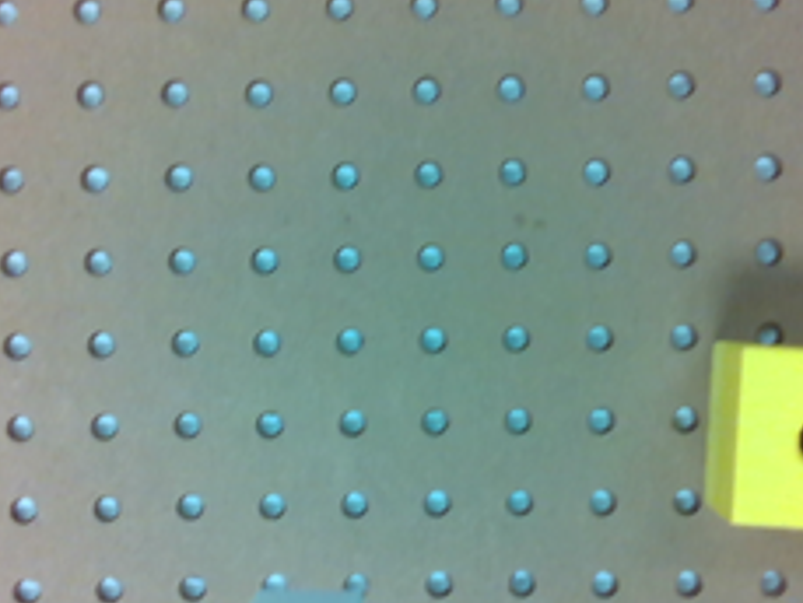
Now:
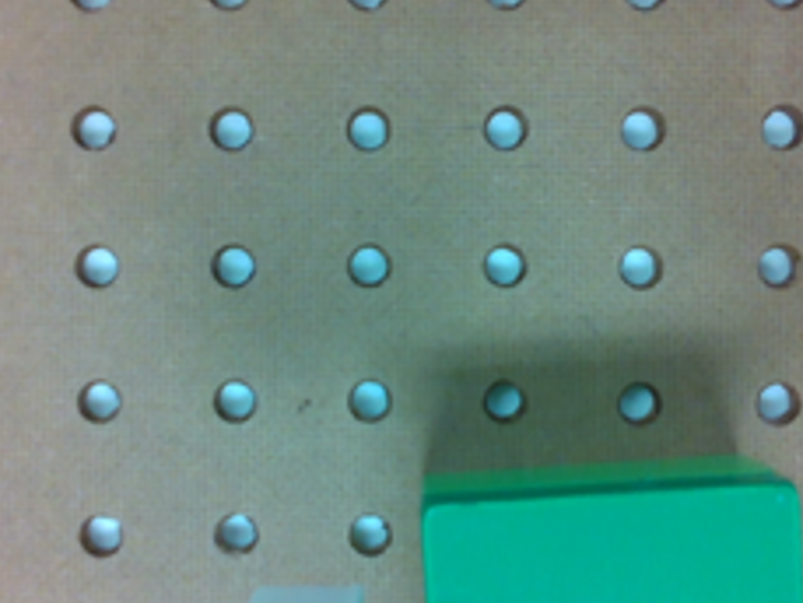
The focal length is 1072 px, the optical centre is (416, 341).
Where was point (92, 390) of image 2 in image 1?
out of view
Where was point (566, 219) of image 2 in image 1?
[227, 561]
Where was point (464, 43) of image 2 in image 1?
[163, 458]
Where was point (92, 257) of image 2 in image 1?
out of view
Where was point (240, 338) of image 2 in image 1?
out of view
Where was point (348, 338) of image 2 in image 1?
out of view
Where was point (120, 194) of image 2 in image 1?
out of view
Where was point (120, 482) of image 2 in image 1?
out of view
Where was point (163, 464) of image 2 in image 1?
out of view
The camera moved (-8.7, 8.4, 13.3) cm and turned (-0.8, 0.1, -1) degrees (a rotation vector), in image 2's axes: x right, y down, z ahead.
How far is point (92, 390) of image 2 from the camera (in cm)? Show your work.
Same point in image 1: out of view, so can't triangulate
Depth by eye: about 20.2 cm
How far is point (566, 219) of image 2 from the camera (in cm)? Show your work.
Same point in image 1: (227, 561)
Lens distortion: small
Corrected for the turn = (227, 561) rotated by (0.8, -0.1, 1) degrees = (222, 542)
Parallax in x = 222 - 566 = -344 px
Pixels from centre = 222 - 416 = -194 px
Depth = (focal length * move right - pixels from centre * move ahead) / parallax = (1072 * (-8.7) - (-194) * 13.3) / (-344) = (-9326.4 - (-2580.2)) / (-344) = -6746.2 / (-344) = 19.6 cm
